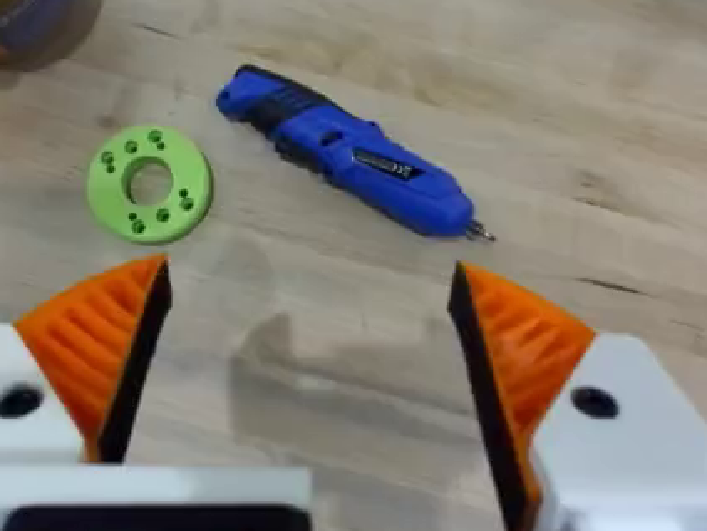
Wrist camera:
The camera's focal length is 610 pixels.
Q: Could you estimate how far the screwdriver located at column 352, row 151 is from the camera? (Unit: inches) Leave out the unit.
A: 14.5
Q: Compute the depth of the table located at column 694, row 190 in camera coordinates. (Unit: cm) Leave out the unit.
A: 40.6
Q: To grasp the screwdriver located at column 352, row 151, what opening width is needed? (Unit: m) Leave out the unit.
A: 0.045
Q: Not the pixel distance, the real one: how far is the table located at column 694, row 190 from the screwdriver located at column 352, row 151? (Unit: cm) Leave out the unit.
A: 23.4
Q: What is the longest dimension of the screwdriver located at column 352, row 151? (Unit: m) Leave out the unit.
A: 0.184
